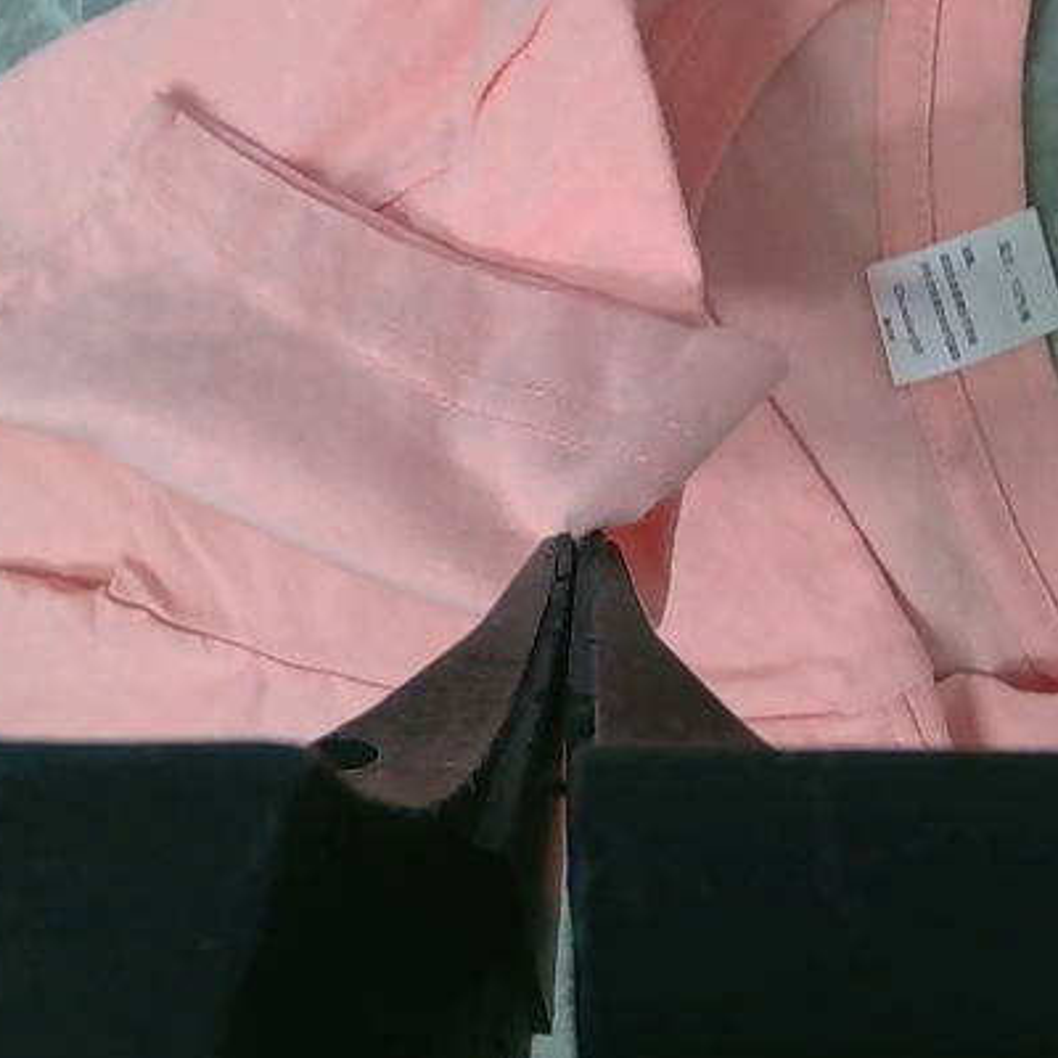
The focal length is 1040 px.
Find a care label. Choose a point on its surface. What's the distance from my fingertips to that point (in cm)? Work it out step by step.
Where the fingertips would meet: at (579, 566), depth ≈ 14.9 cm
Care label: at (969, 297), depth ≈ 20.7 cm
Ahead = object depth − fingertip depth = 20.7 − 14.9 = 5.8 cm
Right of the fingertips ≈ 7.6 cm
Down from the fingertips ≈ -4.6 cm
Total distance = √(ahead² + right² + down²) = √(5.8² + 7.6² + (-4.6)²) = 10.6 cm
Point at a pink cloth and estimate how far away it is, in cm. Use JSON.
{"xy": [186, 363], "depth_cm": 22.6}
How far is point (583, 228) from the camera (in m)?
0.184
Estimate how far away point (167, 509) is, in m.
0.297
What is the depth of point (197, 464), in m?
0.222
